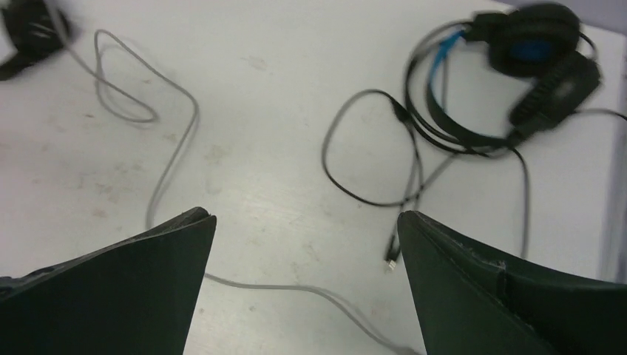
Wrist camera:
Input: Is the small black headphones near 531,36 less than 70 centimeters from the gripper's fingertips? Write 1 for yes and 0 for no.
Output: 1
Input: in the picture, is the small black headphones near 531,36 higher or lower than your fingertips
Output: higher
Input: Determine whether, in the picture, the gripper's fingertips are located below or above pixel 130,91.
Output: below
